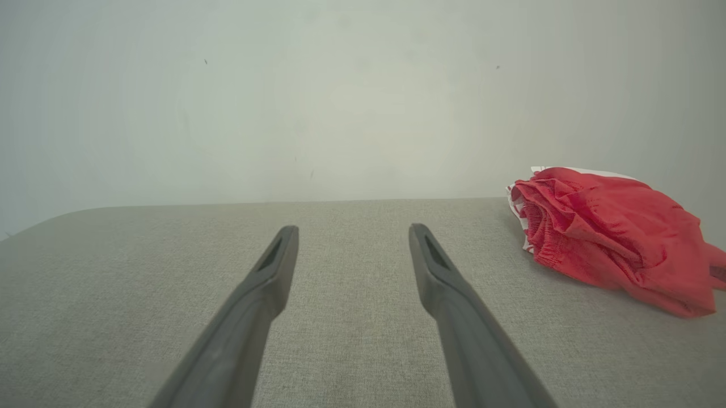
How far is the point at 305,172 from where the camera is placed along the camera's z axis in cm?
60.8

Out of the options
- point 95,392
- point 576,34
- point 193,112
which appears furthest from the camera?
point 193,112

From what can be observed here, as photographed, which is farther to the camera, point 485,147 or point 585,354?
point 485,147

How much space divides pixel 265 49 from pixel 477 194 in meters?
0.503

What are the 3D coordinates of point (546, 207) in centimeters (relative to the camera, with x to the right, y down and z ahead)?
(17.5, 0.3, 25.7)

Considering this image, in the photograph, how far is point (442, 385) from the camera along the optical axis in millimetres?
181

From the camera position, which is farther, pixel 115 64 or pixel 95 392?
pixel 115 64

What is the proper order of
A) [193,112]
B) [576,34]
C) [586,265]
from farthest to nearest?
[193,112] → [576,34] → [586,265]

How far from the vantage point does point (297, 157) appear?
594mm

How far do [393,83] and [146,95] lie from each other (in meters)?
0.519

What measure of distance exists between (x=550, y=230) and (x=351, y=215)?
0.226 m

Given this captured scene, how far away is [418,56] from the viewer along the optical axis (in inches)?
18.92

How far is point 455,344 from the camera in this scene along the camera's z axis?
0.216 feet

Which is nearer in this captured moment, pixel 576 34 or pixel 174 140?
pixel 576 34

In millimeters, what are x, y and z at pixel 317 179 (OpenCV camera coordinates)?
(-95, -55, 612)

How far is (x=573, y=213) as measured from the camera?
22.5 centimetres

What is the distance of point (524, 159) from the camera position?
0.536 m

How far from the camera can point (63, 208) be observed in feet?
2.447

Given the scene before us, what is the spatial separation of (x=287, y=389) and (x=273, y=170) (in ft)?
1.638

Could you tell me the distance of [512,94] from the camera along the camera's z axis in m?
0.487

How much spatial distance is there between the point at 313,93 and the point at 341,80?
0.058 metres

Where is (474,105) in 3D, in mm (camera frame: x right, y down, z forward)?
(209, -181, 504)

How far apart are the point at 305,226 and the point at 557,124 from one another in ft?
1.601
